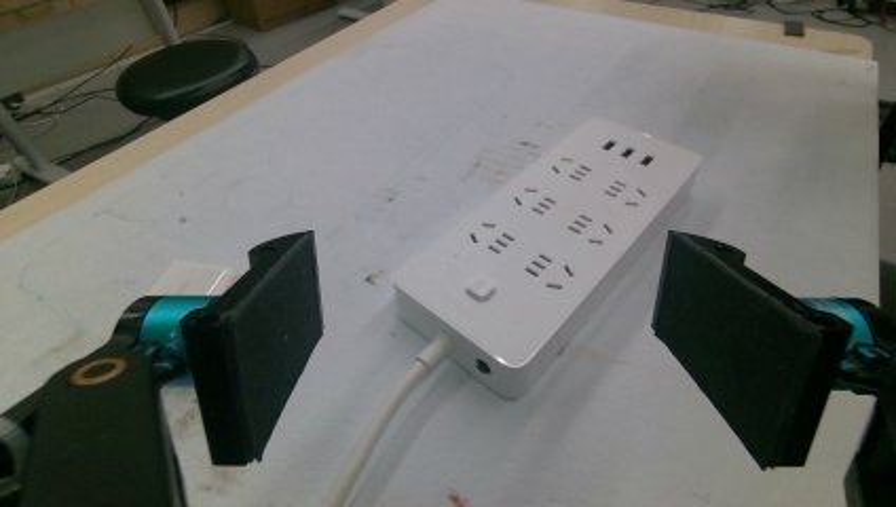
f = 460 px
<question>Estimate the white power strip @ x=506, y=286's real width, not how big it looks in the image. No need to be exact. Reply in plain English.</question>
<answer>In reality, the white power strip @ x=506, y=286 is 9 centimetres wide.</answer>
